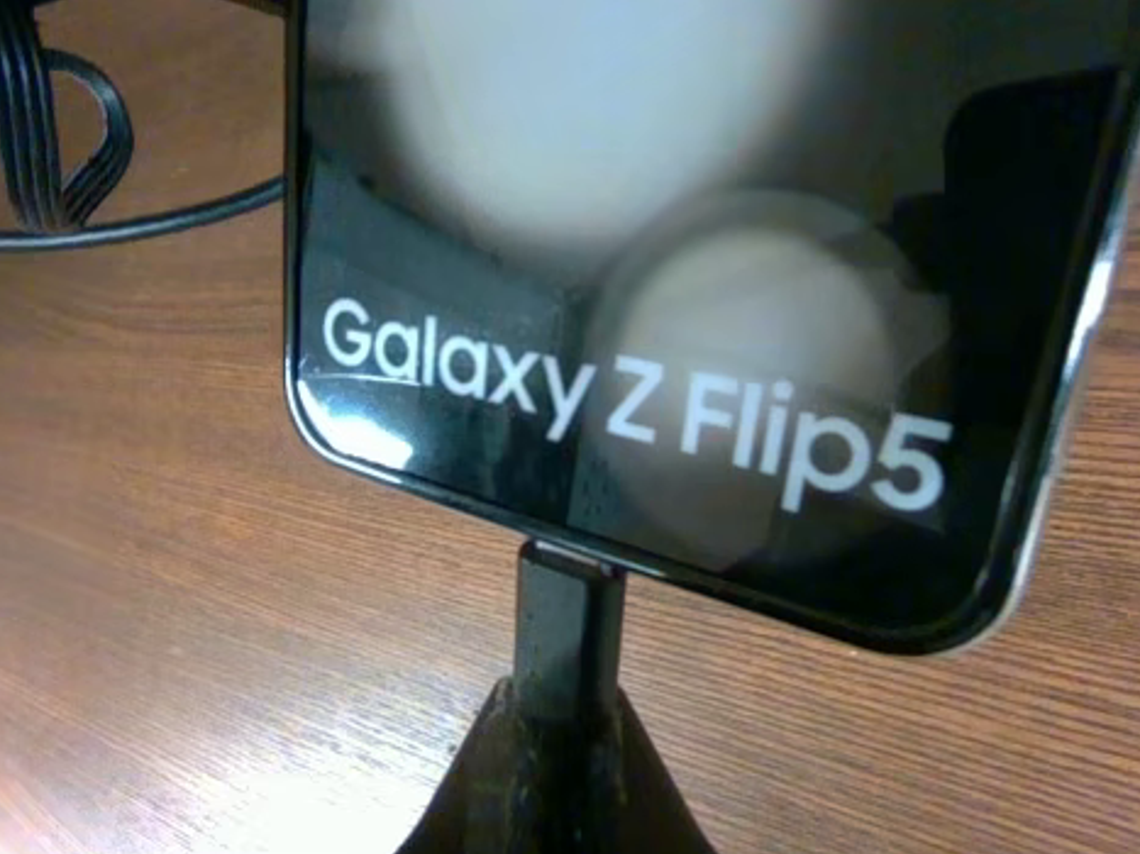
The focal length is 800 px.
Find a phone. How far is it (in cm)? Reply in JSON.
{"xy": [709, 225], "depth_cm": 6.1}
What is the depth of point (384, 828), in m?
0.252
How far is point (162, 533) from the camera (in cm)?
35.5
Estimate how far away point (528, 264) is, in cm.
6.9
